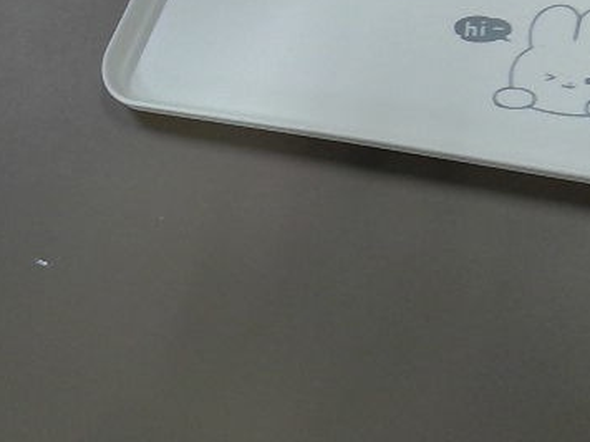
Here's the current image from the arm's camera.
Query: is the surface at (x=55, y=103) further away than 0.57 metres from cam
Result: No
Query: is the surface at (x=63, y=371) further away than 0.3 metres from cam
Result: Yes
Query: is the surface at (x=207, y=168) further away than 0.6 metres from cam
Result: No
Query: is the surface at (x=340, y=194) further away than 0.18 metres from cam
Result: Yes
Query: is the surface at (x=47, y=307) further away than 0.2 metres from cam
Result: Yes
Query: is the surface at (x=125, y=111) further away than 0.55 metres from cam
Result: No
